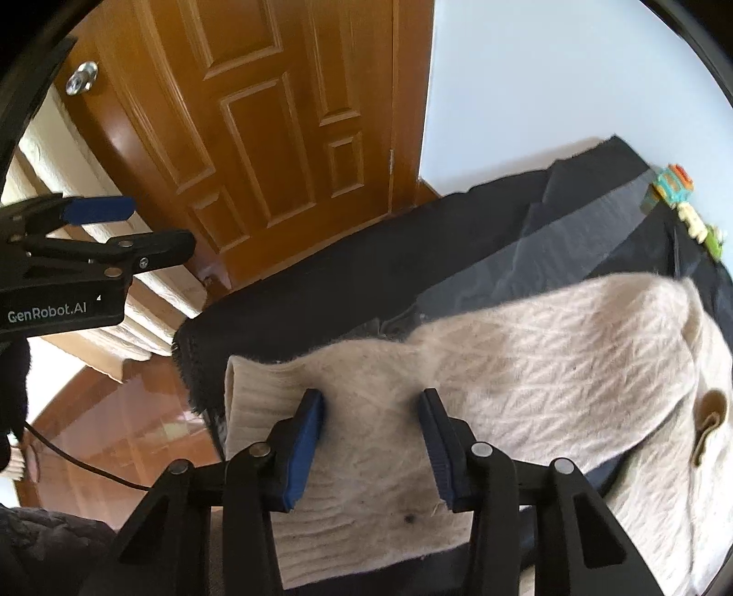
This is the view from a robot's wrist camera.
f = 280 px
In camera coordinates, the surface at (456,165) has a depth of 68.2 cm.
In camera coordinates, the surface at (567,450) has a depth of 10.5 cm.
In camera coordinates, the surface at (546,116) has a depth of 37.6 cm.
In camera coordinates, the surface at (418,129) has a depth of 70.0 cm.
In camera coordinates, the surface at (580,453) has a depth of 10.3 cm.
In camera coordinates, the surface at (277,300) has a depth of 16.3 cm.
